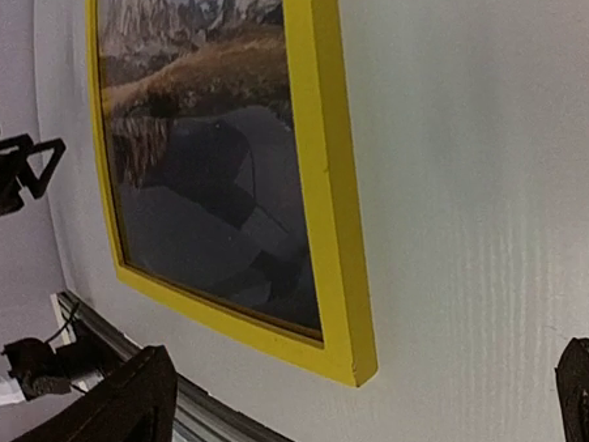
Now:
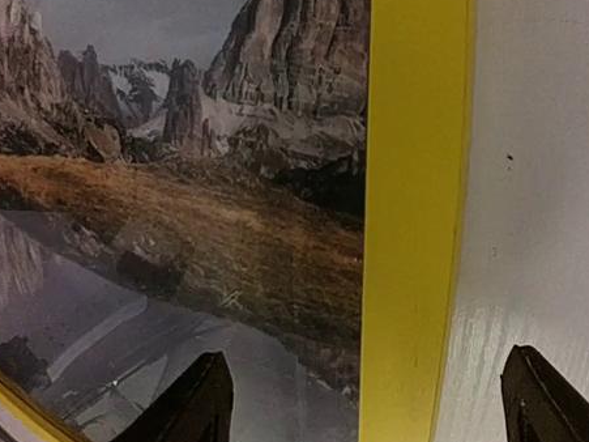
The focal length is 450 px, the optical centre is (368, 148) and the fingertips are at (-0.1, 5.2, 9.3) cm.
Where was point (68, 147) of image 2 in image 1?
[183, 51]
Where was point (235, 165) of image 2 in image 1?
[248, 22]
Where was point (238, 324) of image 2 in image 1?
[251, 107]
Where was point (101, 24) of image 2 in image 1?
out of view
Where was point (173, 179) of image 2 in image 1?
[226, 41]
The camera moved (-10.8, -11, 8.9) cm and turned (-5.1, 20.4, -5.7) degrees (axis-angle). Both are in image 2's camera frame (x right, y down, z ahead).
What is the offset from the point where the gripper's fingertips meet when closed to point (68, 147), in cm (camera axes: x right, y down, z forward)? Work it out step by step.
Match in image 1: (183, 51)
Lens distortion: too large to triangulate
Estimated depth ≈ 13.4 cm
Right of the camera ≈ -10.5 cm
Down from the camera ≈ -0.1 cm
Offset = (right, down, depth) − fingertips = (-10.5, -0.1, 13.4) − (-0.1, 5.2, 9.3) = (-10.4, -5.3, 4.1) cm
Would closing now pinch that exact spot? no
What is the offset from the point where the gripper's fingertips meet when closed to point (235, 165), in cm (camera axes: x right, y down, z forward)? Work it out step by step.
Match in image 1: (248, 22)
Lens distortion: too large to triangulate
Estimated depth ≈ 11.4 cm
Right of the camera = (x − centre x) × depth / focal length = (235 − 368) × 11.4 / 450 = -3.4 cm
Down from the camera = (y − centre y) × depth / focal length = (165 − 148) × 11.4 / 450 = 0.4 cm
Offset = (right, down, depth) − fingertips = (-3.4, 0.4, 11.4) − (-0.1, 5.2, 9.3) = (-3.3, -4.8, 2.1) cm
Would closing now pinch that exact spot? no
